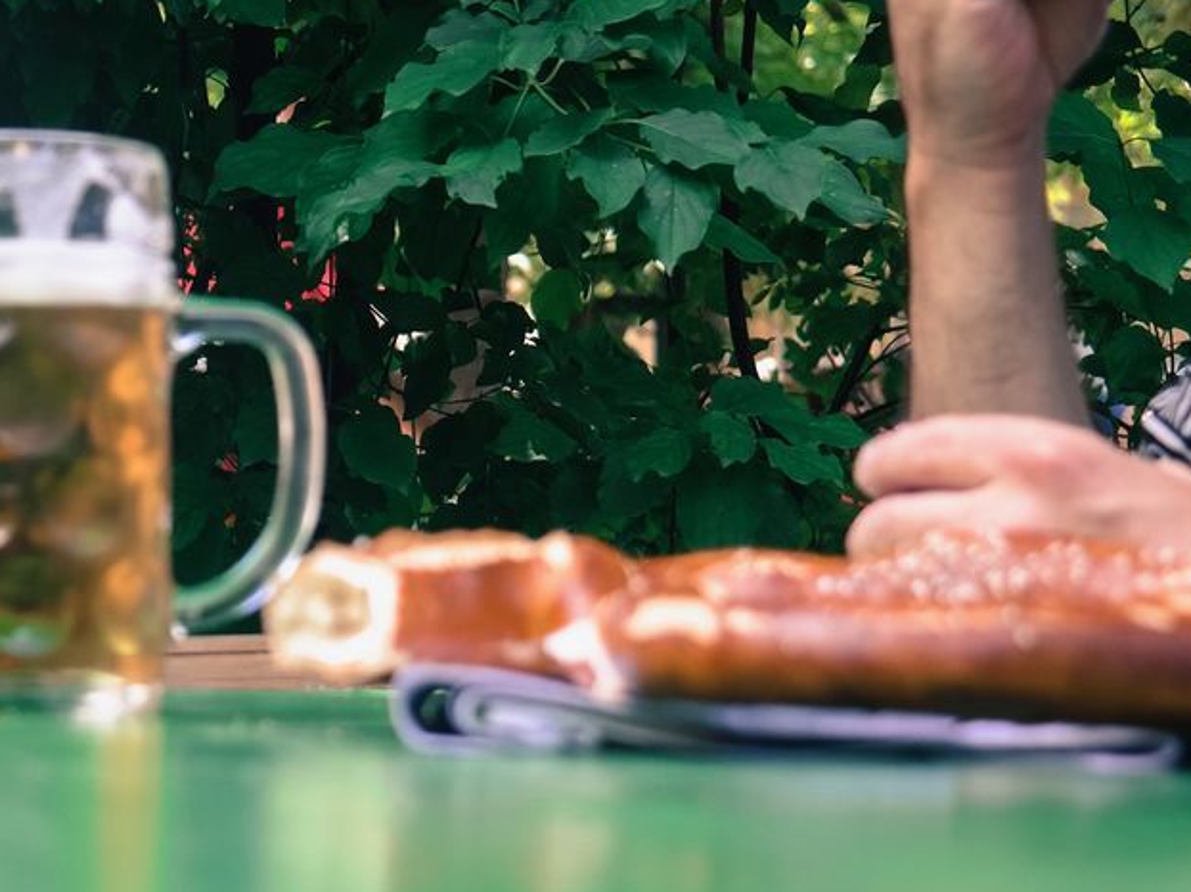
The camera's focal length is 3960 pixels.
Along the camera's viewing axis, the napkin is 4.3 ft out.
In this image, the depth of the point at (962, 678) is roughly 4.3 ft.
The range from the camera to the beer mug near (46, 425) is 4.5 ft.
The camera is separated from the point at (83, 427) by 4.6 ft.
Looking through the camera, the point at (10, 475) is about 4.5 ft away.
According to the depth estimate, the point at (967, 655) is 4.2 ft from the camera.
